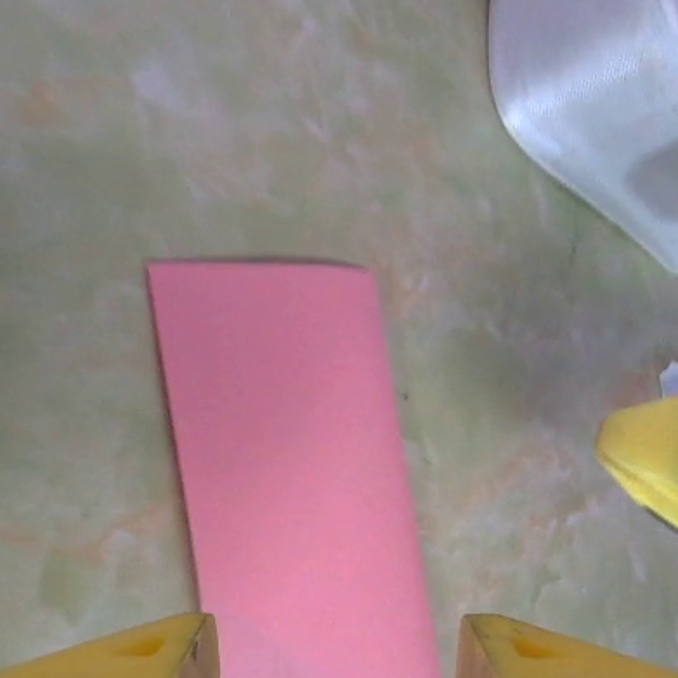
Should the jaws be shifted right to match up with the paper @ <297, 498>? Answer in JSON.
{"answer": false}
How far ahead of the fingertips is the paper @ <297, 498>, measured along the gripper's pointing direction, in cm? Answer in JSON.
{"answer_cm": 11.8}
